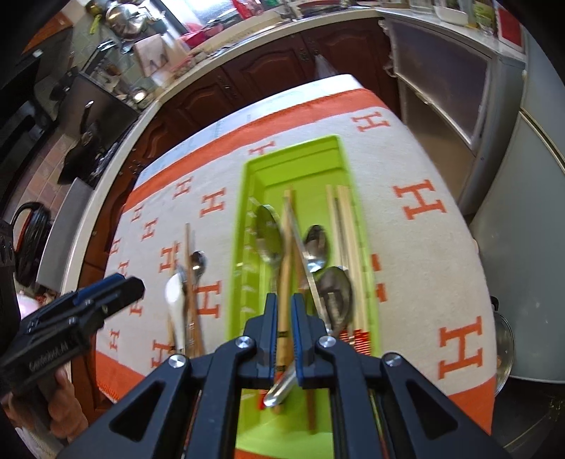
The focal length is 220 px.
Operator: How much extra depth does pixel (136,230) have over the white spoon @ (176,300) in inches? Return JSON.
Robot: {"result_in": 6.3}
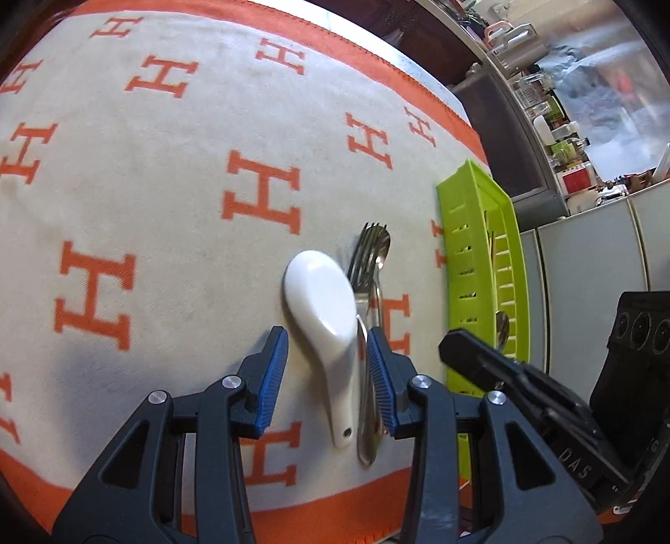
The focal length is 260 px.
Operator: How much extra depth does pixel (426,244) have over the H-patterned cloth @ (168,234) in inches? Return JSON.
Robot: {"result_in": 3.9}
